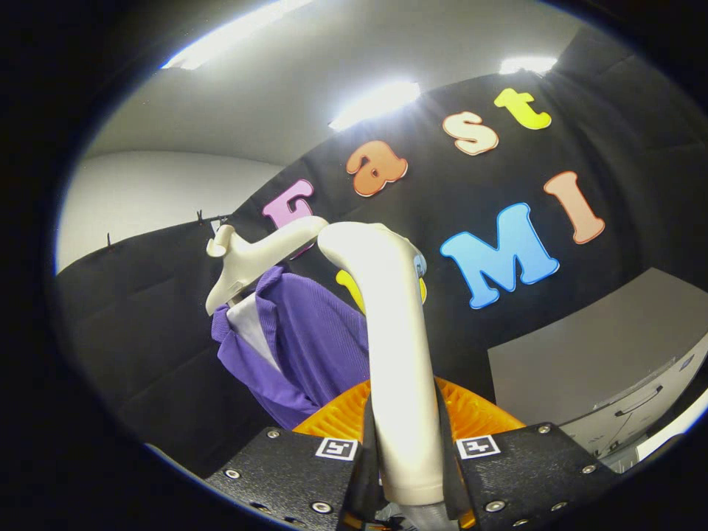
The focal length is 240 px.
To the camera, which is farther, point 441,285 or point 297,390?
point 441,285

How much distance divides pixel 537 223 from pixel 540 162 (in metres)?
0.271

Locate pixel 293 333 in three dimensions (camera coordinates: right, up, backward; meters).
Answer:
(-0.096, -0.116, -0.349)

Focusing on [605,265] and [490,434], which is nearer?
[490,434]

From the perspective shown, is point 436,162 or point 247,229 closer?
point 436,162

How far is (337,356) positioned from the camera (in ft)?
1.104

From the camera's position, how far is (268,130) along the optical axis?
2.348m

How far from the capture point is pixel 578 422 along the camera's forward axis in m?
0.151

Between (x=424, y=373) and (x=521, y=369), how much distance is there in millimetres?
411

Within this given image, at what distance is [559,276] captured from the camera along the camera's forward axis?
0.620 m

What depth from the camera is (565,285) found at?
610 mm

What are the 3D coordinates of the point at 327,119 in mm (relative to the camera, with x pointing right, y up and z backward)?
(-457, 2129, -2555)

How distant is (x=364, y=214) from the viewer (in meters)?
0.908

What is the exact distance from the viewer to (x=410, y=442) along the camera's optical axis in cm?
7.5

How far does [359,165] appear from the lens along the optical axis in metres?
0.893

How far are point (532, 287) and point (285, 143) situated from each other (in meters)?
3.281

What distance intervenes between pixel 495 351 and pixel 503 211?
1.791ft
